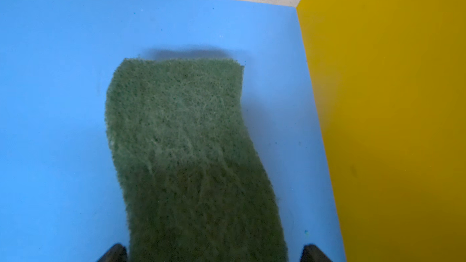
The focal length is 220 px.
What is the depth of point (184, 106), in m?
0.111
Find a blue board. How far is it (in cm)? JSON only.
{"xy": [14, 133], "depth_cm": 11.4}
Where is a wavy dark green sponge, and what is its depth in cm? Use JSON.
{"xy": [187, 151], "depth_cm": 10.3}
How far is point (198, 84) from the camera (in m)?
0.116
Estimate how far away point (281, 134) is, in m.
0.138
